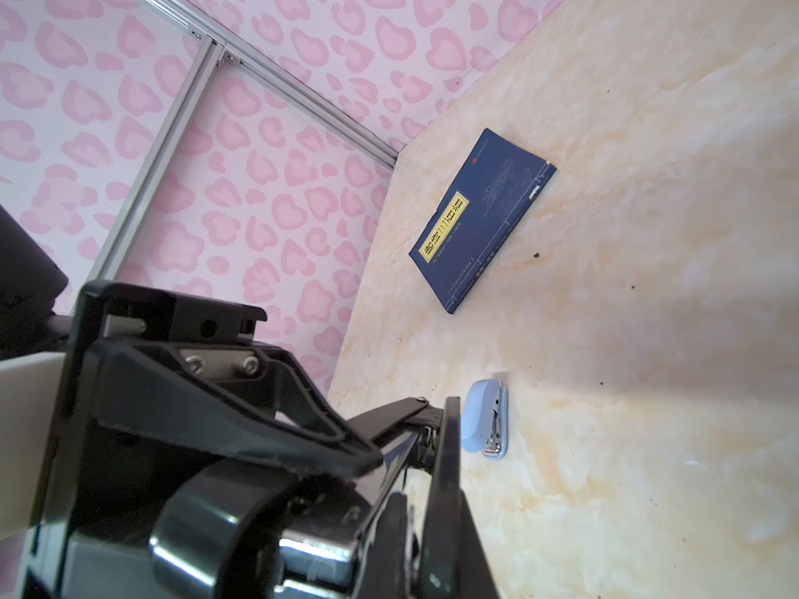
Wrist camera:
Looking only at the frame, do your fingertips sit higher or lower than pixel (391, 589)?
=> higher
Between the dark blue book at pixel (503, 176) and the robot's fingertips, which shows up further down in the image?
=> the robot's fingertips
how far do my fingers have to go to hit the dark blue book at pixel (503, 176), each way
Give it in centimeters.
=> right: 10.0 cm / up: 3.7 cm / forward: 36.8 cm
